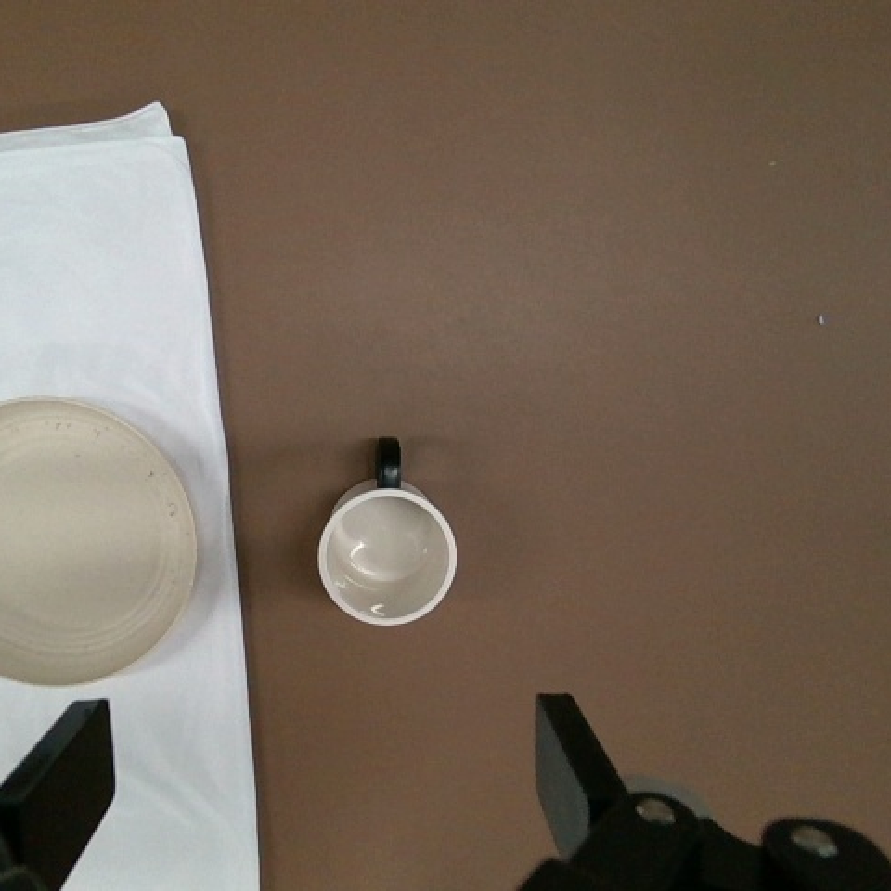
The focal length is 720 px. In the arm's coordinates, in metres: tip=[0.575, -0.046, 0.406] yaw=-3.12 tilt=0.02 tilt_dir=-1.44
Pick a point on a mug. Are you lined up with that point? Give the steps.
Mug: at (387, 555)
Where the gripper would land: (354, 473)
Gap right in the picture: about 0.025 m
Gap up in the picture: about -0.067 m
Picture right, in the arm's axes = (cos(yaw), sin(yaw)) = (cos(-3.12), sin(-3.12)) = (-1.000, -0.022)
Picture up, in the arm's axes = (-sin(yaw), cos(yaw)) = (0.022, -1.000)
Move = gap right * picture right + gap up * picture up = 0.025 * (-1.000, -0.022) + (-0.067) * (0.022, -1.000) = (-0.026, 0.066) m
Goal = tip + move = (0.575, -0.046) + (-0.026, 0.066) = (0.549, 0.020) m
Distance to move = sqrt((-0.026)^2 + 0.066^2) = 0.071 m
Lined up (within 0.02 m)? 0.071 >= 0.02, so no
